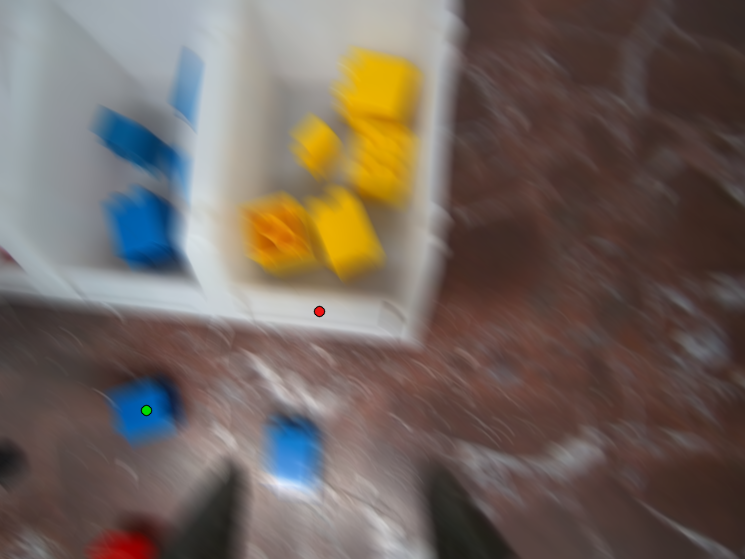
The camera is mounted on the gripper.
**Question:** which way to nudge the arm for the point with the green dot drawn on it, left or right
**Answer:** Left

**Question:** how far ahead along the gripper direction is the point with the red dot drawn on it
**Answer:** 10.6 centimetres

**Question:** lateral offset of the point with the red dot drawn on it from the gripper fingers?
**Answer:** 0.8 centimetres left

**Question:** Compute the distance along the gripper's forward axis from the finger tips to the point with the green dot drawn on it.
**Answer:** 11.0 centimetres

